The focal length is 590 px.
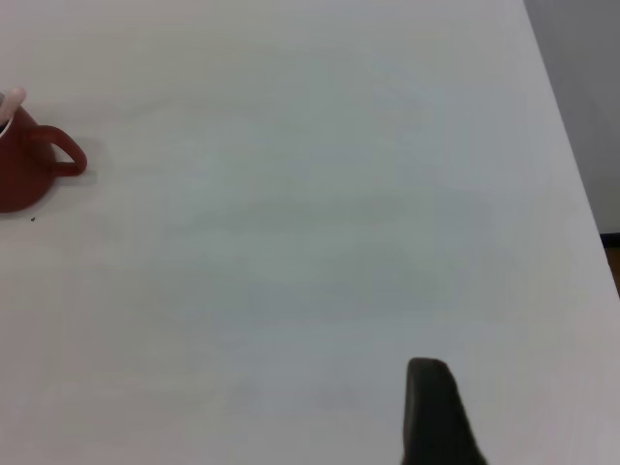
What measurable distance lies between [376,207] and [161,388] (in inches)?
10.01

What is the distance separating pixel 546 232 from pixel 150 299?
0.368m

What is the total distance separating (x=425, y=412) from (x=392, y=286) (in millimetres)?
430

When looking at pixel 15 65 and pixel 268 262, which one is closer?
pixel 268 262

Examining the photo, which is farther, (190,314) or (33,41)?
(33,41)

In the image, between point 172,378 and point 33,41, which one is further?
point 33,41

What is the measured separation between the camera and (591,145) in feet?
3.287

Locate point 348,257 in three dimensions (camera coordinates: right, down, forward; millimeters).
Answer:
(40, 18, 540)

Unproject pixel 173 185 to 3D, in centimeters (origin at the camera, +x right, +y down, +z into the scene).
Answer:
(-12.8, -5.1, 57.6)

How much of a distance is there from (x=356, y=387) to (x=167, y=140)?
312 millimetres

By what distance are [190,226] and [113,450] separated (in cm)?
20.4

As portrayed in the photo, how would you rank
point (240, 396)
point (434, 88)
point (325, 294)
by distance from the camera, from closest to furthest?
1. point (240, 396)
2. point (325, 294)
3. point (434, 88)

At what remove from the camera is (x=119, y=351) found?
19.41 inches

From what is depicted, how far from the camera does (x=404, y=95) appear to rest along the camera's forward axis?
2.095 ft

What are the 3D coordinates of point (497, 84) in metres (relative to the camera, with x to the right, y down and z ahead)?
(0.210, -0.167, 0.648)

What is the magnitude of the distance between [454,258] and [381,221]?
76 millimetres

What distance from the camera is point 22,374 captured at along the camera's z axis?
48.3cm

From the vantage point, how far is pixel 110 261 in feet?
1.753

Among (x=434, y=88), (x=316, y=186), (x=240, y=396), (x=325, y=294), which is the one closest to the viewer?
(x=240, y=396)

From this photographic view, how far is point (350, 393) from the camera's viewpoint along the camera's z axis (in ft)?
1.566

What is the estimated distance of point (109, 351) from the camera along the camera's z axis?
493 mm

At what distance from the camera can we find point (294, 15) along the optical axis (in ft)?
2.293

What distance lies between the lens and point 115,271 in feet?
1.737
